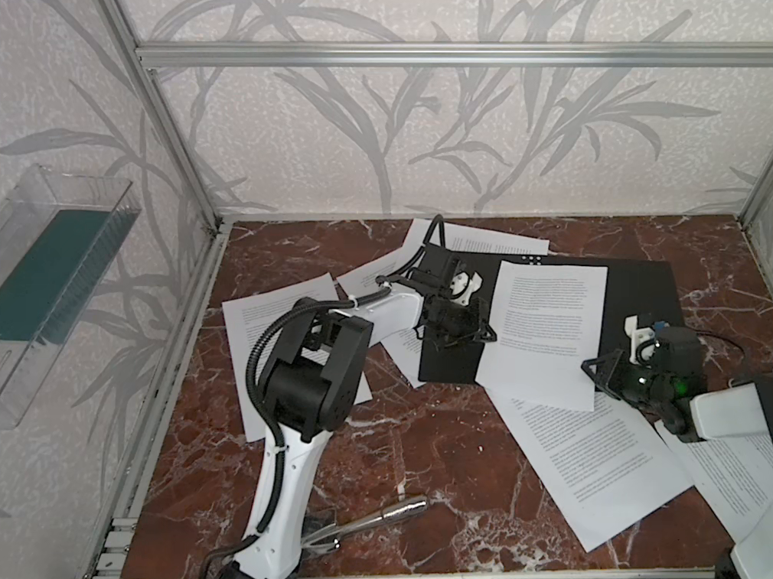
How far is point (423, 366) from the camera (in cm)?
100.4
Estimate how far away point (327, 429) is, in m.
0.602
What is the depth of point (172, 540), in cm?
82.6
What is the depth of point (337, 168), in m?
1.179
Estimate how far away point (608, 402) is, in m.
0.966
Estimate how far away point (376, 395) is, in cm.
96.8
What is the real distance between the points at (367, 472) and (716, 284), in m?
0.764
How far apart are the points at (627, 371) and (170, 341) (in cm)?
85.3
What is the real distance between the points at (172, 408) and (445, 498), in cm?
49.1
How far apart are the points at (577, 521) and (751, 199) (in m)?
0.804
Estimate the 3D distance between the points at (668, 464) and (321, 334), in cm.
60.4
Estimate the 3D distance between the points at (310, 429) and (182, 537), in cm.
40.4
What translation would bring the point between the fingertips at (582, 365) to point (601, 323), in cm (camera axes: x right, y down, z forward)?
4.3, -7.0, 3.5
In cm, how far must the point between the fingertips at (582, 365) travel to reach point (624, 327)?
10.0
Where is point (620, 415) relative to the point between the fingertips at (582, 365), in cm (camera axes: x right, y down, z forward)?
5.5, 7.9, -3.7
